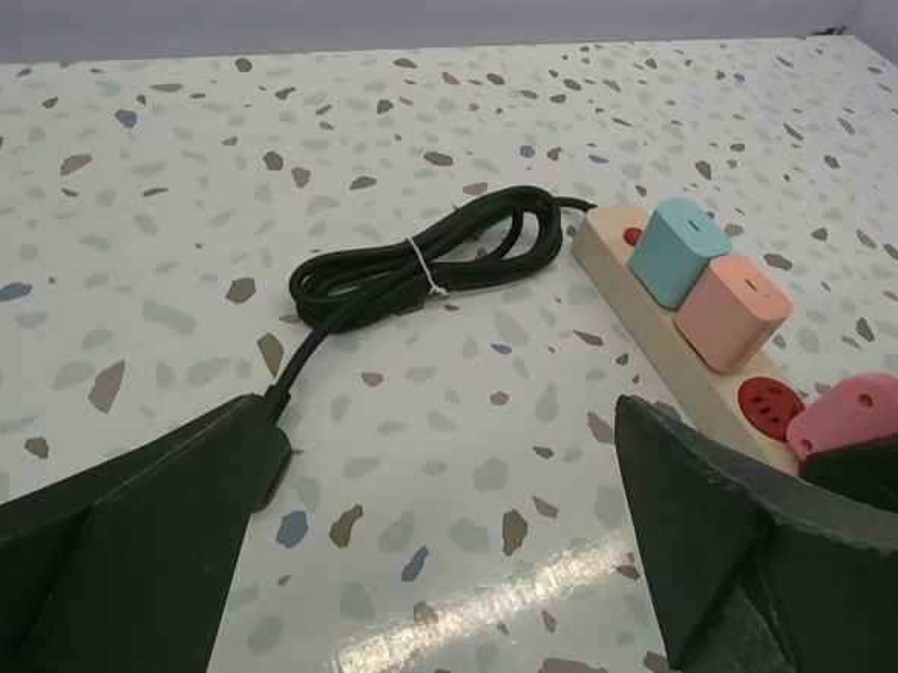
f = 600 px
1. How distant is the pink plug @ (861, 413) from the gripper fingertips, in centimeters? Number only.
20.0
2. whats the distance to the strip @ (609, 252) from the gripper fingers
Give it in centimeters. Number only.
23.6
